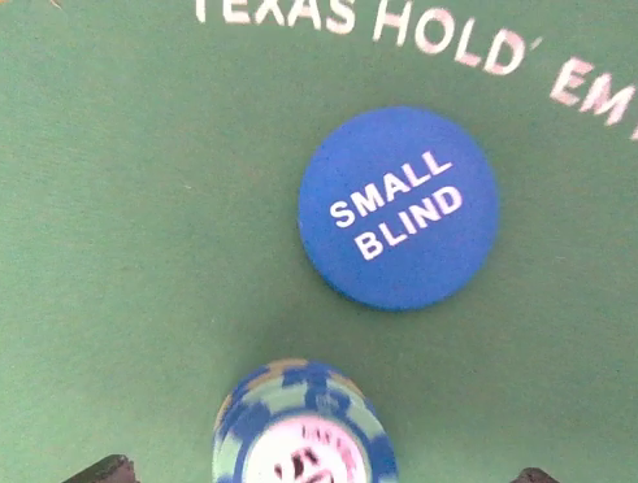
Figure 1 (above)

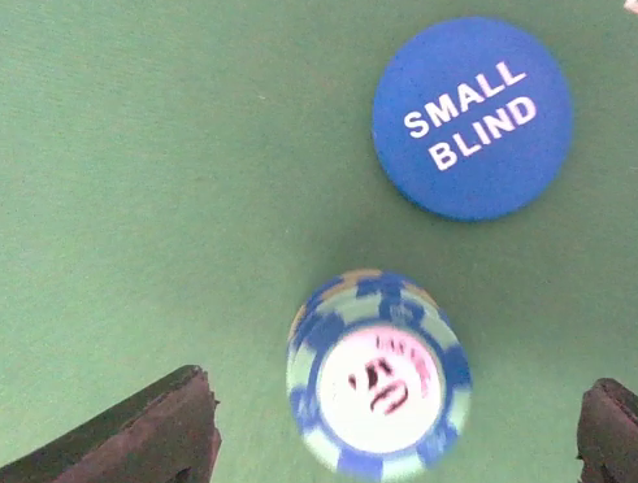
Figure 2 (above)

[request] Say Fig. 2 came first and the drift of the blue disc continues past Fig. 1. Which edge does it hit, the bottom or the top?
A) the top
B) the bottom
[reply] B)
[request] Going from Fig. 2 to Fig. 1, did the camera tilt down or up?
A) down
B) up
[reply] B)
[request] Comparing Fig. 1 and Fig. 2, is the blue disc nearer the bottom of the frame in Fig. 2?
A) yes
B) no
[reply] B)
